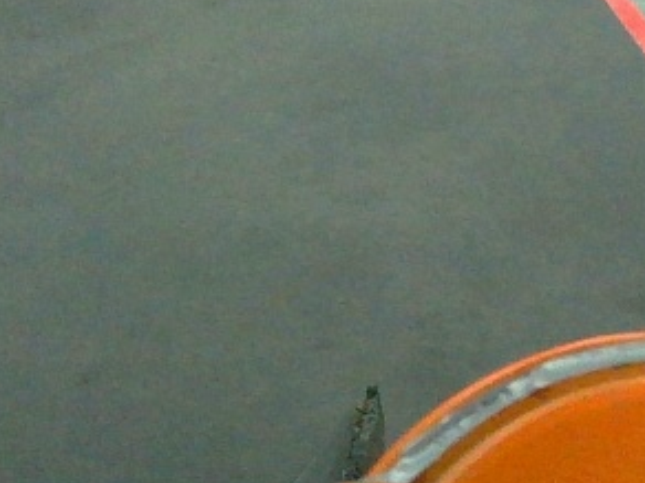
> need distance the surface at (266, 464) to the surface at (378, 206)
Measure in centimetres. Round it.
Straight line: 23 centimetres.
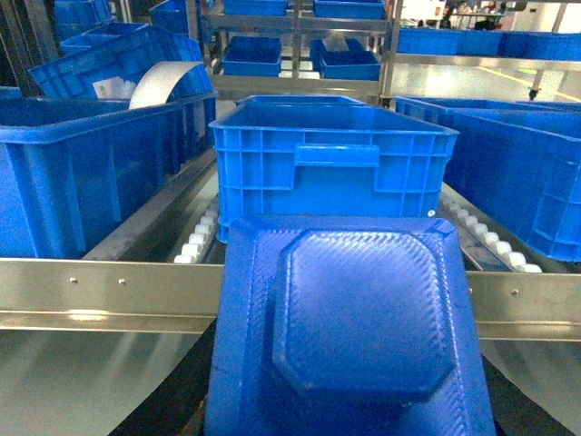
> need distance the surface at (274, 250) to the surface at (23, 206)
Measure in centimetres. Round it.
Straight line: 42 centimetres.
